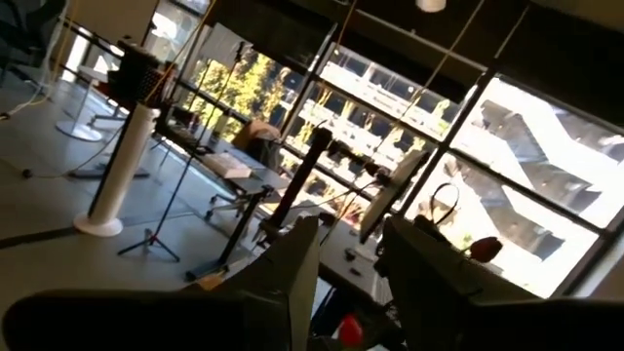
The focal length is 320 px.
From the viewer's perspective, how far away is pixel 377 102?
3433 millimetres

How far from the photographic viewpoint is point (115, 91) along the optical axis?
2.31 metres

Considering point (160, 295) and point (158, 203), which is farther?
point (158, 203)

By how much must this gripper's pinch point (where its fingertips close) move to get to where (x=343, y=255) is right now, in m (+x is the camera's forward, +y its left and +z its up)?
(1.081, -0.099, -0.272)

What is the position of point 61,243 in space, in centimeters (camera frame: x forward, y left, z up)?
(195.8, 158.8, -40.6)

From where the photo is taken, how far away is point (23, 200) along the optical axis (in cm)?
210.0

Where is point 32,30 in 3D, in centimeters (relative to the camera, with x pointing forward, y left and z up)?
(341.5, 308.1, 161.7)

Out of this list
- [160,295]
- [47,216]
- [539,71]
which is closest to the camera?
[160,295]

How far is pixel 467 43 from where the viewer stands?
303.6 centimetres

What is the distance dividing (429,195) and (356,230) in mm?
2090

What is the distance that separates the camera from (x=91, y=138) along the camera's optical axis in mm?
3347

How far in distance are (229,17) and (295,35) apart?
0.89m

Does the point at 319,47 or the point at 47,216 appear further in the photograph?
the point at 319,47

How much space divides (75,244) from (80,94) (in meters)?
2.91

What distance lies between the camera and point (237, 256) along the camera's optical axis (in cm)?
279.2

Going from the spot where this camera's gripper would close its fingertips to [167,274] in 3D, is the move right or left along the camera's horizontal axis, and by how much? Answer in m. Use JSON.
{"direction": "left", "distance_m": 1.041}

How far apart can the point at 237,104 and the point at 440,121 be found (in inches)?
92.10

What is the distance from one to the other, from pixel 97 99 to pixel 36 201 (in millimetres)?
2435

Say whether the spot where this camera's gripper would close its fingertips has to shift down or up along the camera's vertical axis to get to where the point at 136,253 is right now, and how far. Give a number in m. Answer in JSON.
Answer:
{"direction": "down", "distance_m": 0.510}

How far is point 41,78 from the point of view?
11.996 ft

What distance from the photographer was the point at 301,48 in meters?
3.52

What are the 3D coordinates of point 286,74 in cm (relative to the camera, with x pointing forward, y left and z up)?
(362.5, 32.8, 119.7)

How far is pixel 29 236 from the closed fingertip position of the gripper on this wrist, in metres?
2.48

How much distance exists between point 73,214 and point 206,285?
76.85 inches

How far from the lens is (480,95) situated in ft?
10.24

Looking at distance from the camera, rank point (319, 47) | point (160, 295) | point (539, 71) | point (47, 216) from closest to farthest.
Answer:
point (160, 295)
point (47, 216)
point (539, 71)
point (319, 47)

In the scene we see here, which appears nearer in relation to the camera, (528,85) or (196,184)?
(528,85)
